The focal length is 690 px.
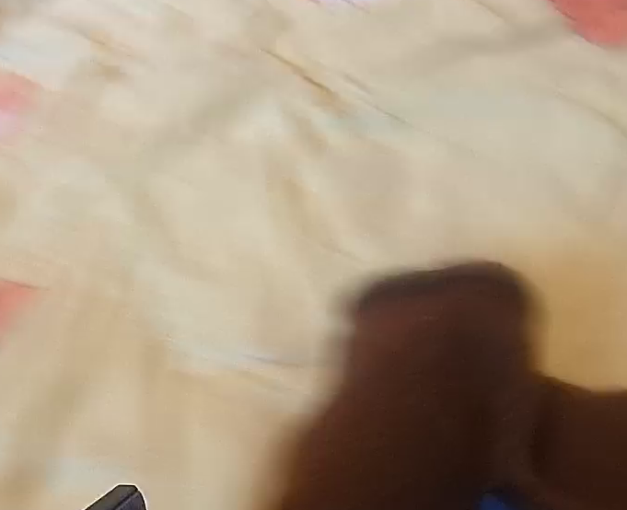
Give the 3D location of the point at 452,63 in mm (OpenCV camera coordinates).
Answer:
(66, -93, 319)

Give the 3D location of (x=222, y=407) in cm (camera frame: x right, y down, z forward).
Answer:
(-3.0, 4.9, 21.6)

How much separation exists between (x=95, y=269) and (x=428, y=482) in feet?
0.589

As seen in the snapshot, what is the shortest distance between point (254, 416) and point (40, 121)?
27.0 cm

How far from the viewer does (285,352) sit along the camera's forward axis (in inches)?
8.87

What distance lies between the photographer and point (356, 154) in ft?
0.939

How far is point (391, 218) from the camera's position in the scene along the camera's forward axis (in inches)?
10.09

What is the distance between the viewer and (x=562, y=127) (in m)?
0.271

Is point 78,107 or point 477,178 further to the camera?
point 78,107

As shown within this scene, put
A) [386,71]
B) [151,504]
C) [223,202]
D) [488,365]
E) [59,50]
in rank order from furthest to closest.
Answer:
[59,50] → [386,71] → [223,202] → [151,504] → [488,365]

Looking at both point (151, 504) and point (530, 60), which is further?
point (530, 60)

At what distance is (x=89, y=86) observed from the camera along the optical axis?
1.331ft

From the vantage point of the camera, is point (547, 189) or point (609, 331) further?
point (547, 189)

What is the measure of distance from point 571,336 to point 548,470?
54 mm

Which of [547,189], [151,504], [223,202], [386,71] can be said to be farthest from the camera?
[386,71]

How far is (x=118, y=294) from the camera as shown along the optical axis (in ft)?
0.867

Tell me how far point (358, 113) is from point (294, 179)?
0.048 meters

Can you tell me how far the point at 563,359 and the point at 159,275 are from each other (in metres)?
0.154

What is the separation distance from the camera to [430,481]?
15.2 centimetres

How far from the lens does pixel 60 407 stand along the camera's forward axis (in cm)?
23.1

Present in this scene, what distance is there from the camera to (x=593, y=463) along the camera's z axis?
6.30 inches

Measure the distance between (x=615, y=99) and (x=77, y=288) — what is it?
0.244 metres

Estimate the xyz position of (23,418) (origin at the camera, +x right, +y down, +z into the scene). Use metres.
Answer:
(-0.108, 0.058, 0.232)
